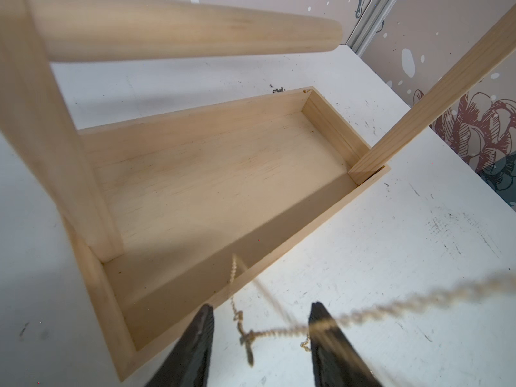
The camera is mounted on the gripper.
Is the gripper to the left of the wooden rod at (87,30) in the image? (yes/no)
no
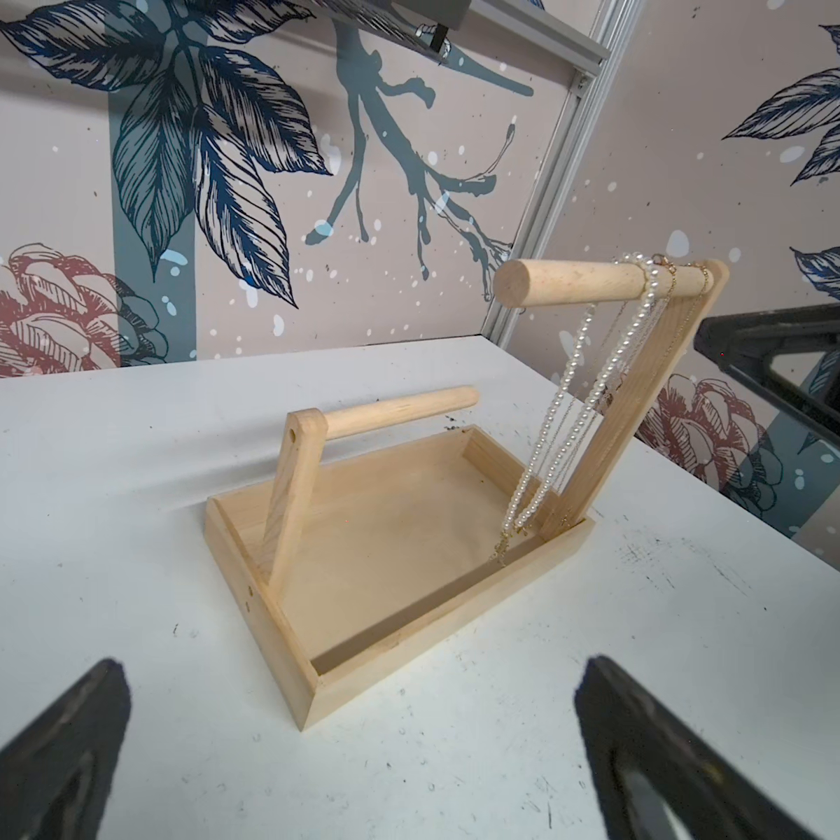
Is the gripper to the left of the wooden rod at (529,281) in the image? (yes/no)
yes
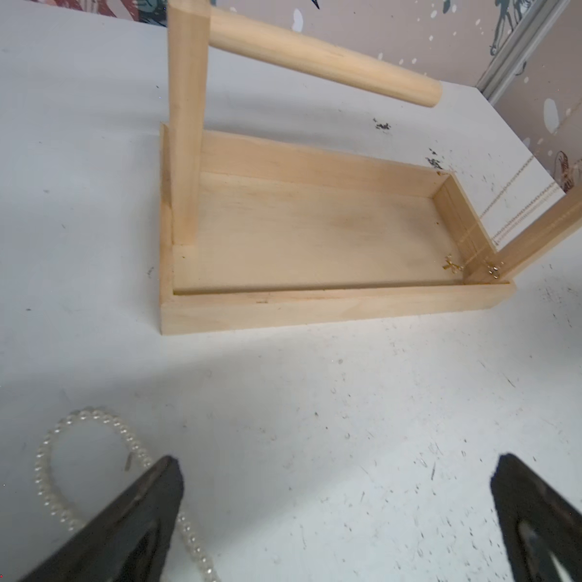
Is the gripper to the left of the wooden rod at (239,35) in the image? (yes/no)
no
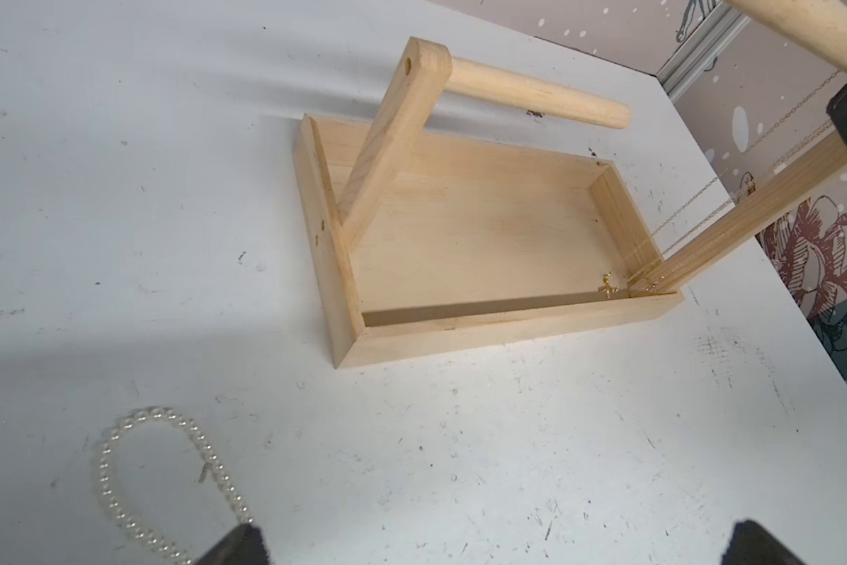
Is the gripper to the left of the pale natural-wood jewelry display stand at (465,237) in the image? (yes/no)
no
